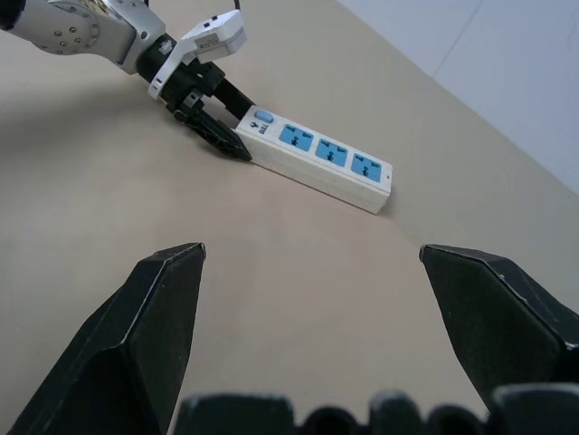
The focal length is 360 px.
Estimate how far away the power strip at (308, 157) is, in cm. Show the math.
True size ≈ 17.4 cm
Opposite edges: (237, 127), (389, 191)
Size in the image = √((389 - 237)² + (191 - 127)²) = 165 px
Distance from the camera = focal length × true size / size in the image = 360 × 17.4 / 165 = 38.0 cm
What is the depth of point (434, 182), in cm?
48.4
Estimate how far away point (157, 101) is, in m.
0.408
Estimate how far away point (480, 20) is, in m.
0.585
